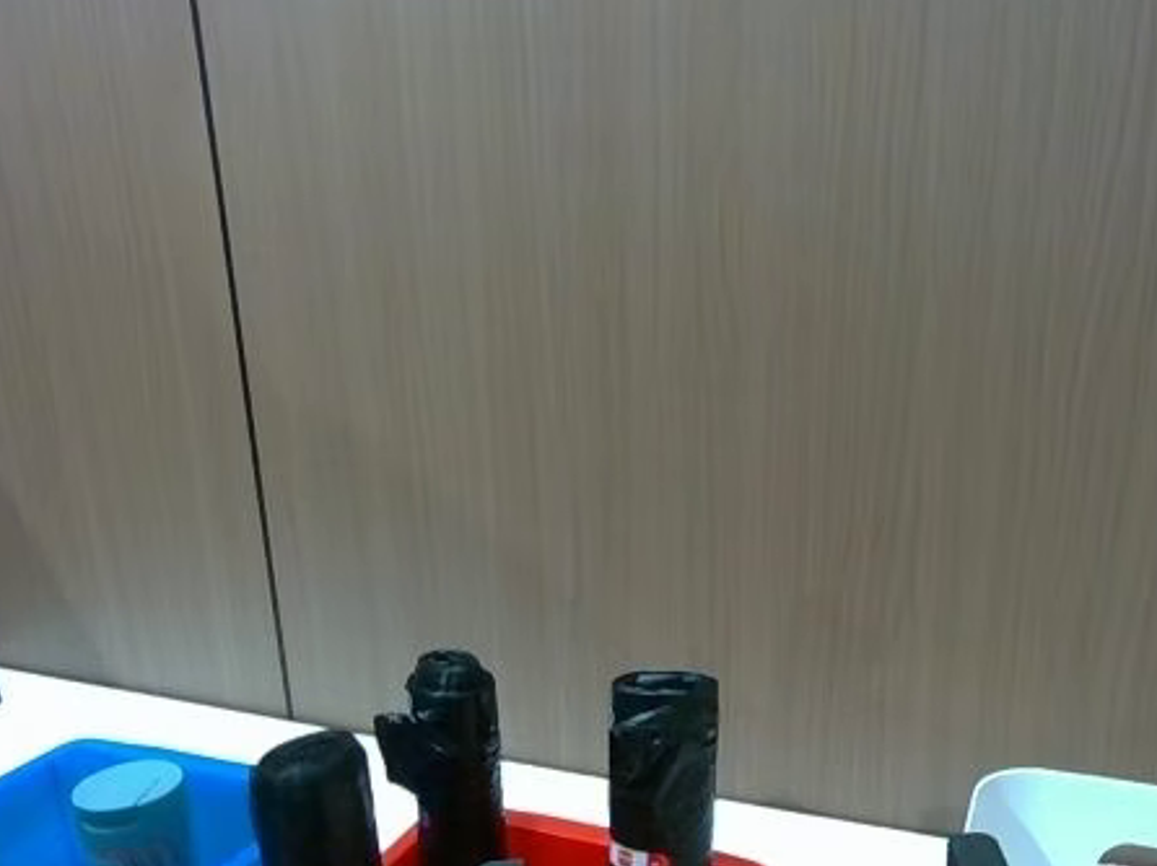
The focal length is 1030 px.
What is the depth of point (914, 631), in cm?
58.3
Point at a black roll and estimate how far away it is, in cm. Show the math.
Location: (662, 737)
Endpoints: (610, 859), (706, 859)
Apparent size = 706 - 610 = 96 px
Real size ≈ 4.1 cm
Distance from the camera = focal length · real size / apparent size = 1030 · 4.1 / 96 = 44.0 cm
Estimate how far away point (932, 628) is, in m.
0.579
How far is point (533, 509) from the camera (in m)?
0.631
